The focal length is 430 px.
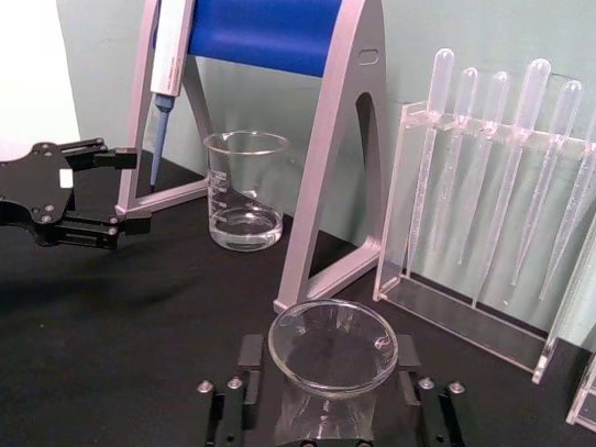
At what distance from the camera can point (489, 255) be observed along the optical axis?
1.304ft

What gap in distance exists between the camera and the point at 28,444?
273 mm

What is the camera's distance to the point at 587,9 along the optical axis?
29.7 cm

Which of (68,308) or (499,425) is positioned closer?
(499,425)

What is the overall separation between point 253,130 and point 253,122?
0.010m

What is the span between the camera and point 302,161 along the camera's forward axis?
1.782 feet

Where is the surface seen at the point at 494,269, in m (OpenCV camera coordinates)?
(0.184, 0.043, 0.401)

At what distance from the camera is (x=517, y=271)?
1.245 feet

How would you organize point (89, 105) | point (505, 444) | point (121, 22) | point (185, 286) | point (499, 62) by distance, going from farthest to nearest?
point (89, 105), point (121, 22), point (185, 286), point (499, 62), point (505, 444)

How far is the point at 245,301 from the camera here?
408 millimetres

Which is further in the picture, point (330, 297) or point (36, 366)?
point (330, 297)

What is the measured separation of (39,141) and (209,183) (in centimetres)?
69.3

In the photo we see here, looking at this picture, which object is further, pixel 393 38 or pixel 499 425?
pixel 393 38

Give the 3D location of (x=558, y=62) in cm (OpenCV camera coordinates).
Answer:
(19.8, -12.3, 31.9)

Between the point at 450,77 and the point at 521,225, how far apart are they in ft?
0.475

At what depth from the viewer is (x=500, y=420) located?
0.980 ft

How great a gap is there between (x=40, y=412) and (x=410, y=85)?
15.71 inches

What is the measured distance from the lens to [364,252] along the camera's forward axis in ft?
1.537

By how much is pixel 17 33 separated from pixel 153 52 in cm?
57.4

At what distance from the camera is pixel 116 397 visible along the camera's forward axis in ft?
1.009

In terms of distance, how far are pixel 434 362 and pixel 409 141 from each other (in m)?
0.182

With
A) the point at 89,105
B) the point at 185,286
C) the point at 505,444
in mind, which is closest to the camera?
the point at 505,444

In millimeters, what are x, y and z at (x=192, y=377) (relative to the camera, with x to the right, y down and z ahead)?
(-78, 115, 326)
